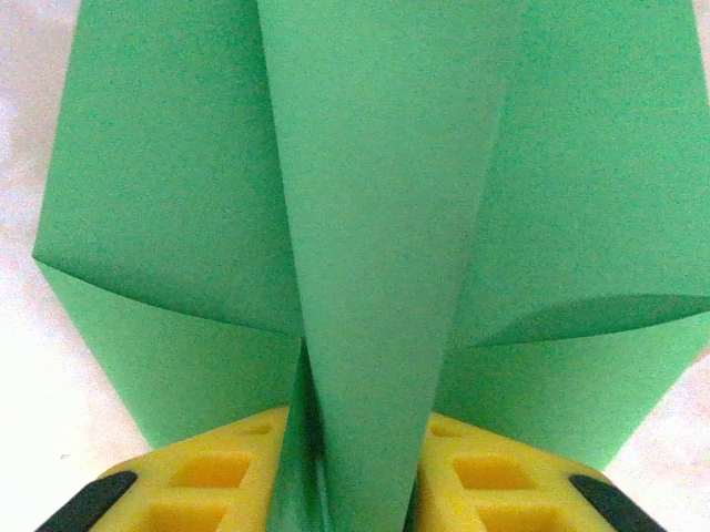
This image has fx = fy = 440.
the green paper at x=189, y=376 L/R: Left.
